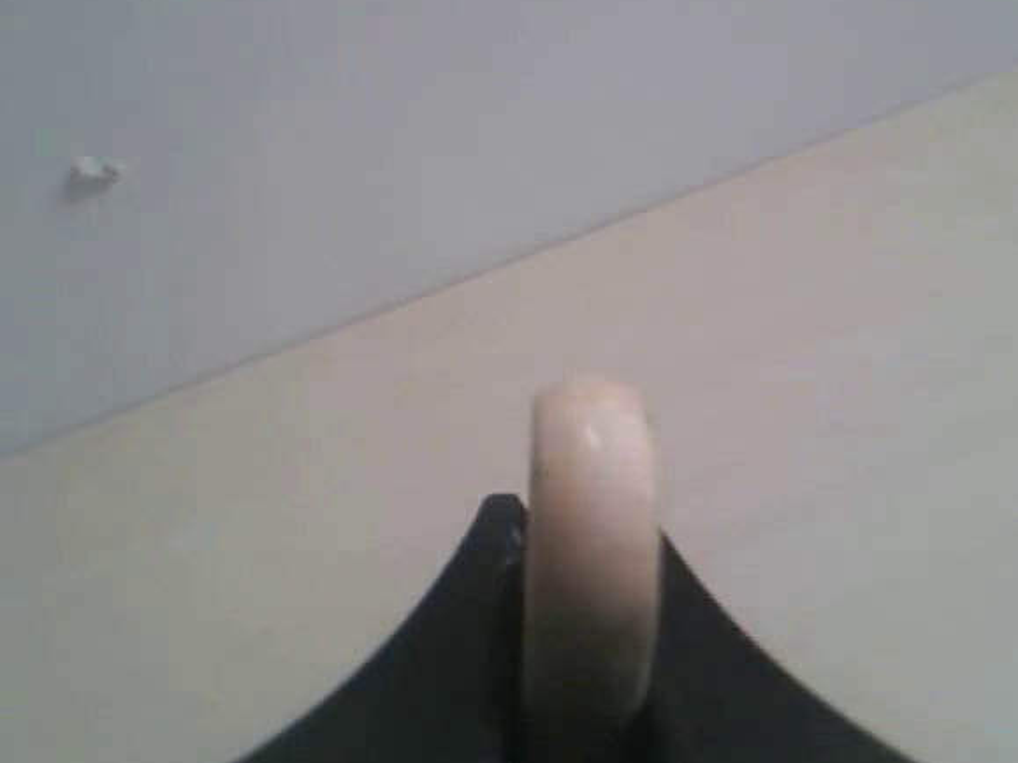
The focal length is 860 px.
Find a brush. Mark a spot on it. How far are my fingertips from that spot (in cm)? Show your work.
Where the fingertips would meet: pixel (556, 549), depth ≈ 12.0 cm
Brush: pixel (595, 450), depth ≈ 8.0 cm
Ahead = object depth − fingertip depth = 8.0 − 12.0 = -4.0 cm
Right of the fingertips ≈ 0.4 cm
Down from the fingertips ≈ -2.0 cm
Total distance = √(ahead² + right² + down²) = √((-4.0)² + 0.4² + (-2.0)²) = 4.5 cm
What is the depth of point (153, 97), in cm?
39.3
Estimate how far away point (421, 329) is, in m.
0.461
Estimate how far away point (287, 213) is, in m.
0.438
